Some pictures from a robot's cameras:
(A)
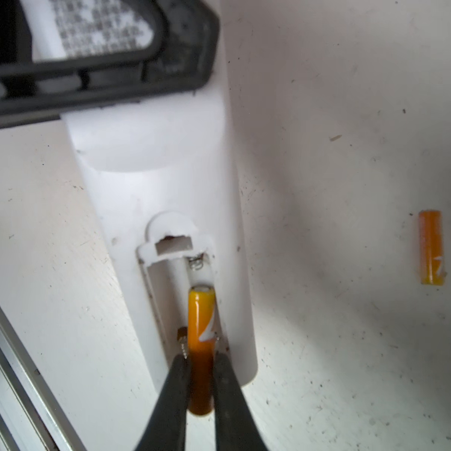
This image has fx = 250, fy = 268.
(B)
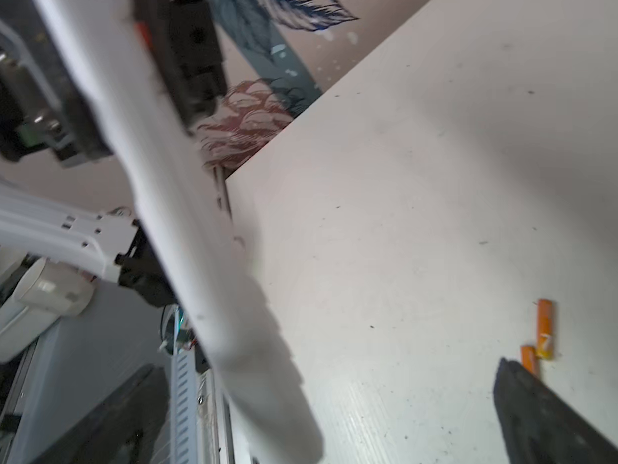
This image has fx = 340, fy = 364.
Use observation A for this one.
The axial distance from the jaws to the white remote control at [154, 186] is 10 mm.
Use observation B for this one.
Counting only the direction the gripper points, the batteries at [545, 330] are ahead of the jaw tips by 124 mm.
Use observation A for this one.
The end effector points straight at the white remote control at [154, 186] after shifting 13 mm to the left and 62 mm up.
